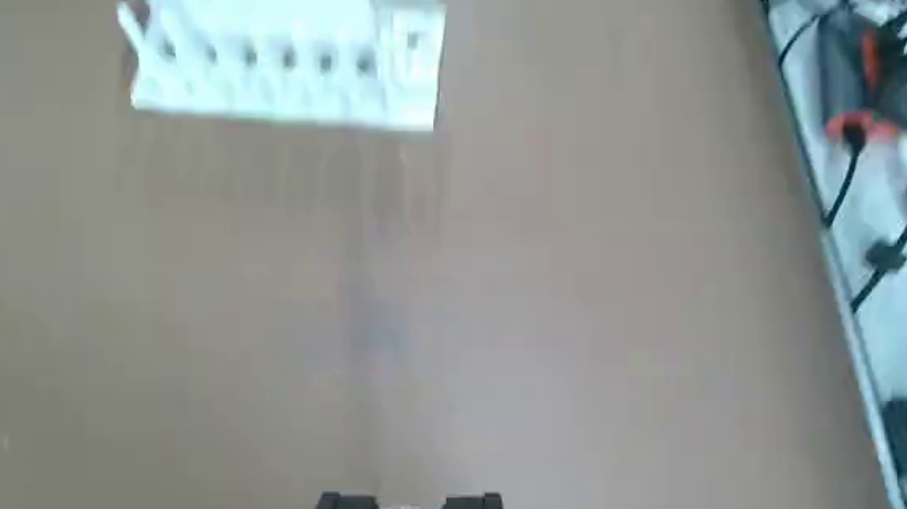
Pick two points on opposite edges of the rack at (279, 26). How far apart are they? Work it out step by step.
Actual span ≈ 23.3 cm
Edges: (126, 34), (443, 34)
Span in pixels = 443 - 126 = 317 px
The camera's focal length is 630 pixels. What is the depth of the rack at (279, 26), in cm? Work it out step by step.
Depth = focal length × actual span / span in pixels = 630 × 23.3 / 317 = 46.3 cm
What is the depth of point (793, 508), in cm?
37.0
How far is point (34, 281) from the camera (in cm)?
40.7
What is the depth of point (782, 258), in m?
0.42
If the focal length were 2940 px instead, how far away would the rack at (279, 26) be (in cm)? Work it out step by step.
Depth = focal length × actual span / span in pixels = 2940 × 23.3 / 317 = 216.1 cm
